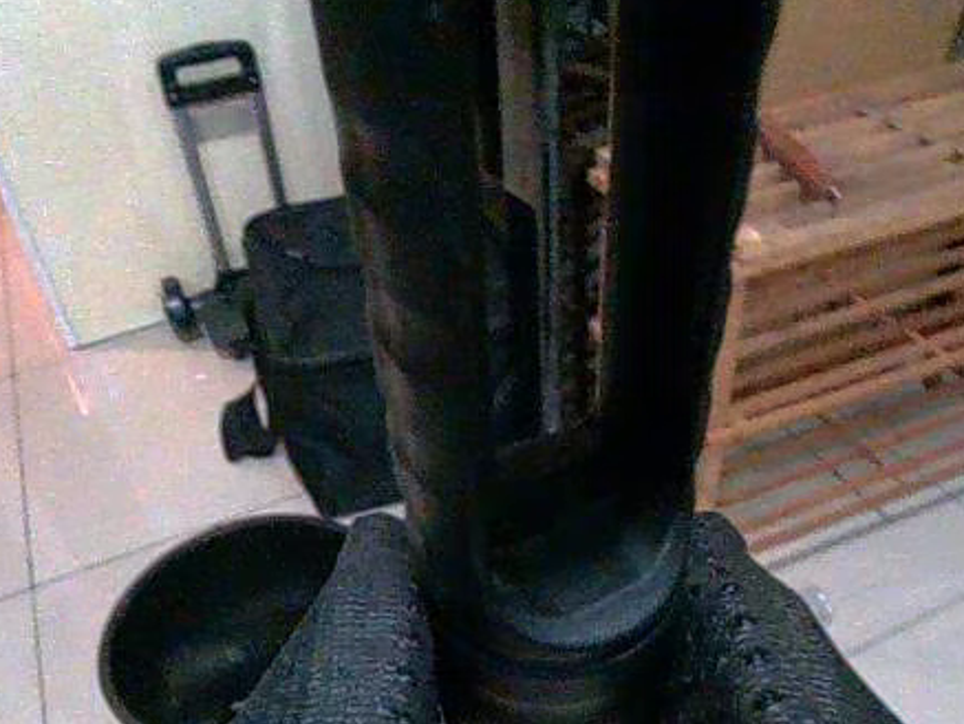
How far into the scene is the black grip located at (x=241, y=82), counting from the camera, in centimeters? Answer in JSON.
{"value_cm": 132.8}
